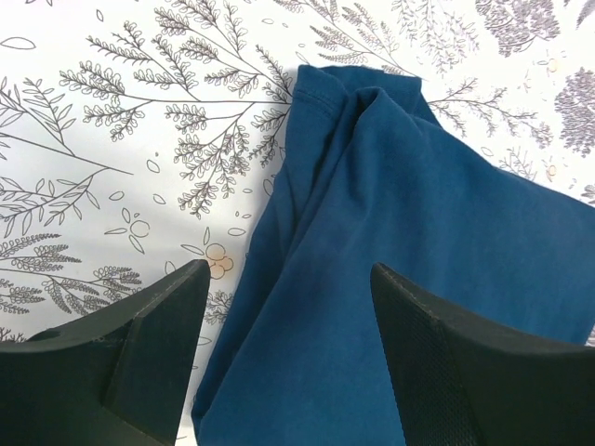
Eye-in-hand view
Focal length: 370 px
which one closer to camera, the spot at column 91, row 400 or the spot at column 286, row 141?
The spot at column 91, row 400
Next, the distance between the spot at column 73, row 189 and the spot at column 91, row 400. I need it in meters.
0.119 m
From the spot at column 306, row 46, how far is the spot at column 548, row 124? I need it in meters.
0.185 m
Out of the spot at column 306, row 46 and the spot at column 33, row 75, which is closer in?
The spot at column 33, row 75
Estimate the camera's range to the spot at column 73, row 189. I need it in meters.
0.157 m
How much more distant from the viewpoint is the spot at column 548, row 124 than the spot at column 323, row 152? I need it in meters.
0.078 m
